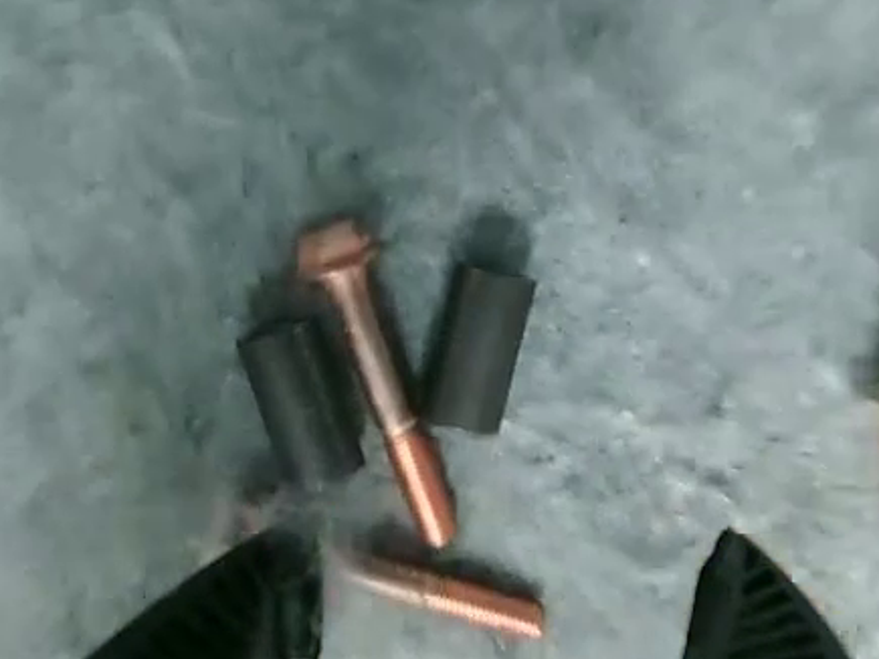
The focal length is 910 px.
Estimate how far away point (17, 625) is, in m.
0.205
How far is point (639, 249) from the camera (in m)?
0.198
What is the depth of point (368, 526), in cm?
20.6
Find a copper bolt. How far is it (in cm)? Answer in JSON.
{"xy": [338, 251], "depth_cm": 18.8}
